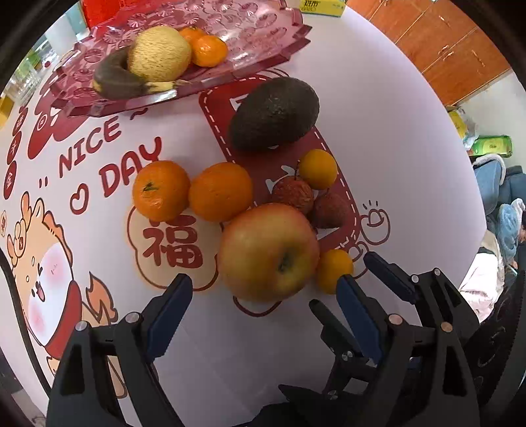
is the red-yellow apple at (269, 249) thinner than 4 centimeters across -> No.
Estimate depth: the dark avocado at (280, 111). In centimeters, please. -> 13 centimeters.
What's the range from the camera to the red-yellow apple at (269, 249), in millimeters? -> 102 millimeters.
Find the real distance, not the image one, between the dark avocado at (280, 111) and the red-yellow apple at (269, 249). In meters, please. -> 0.10 meters.
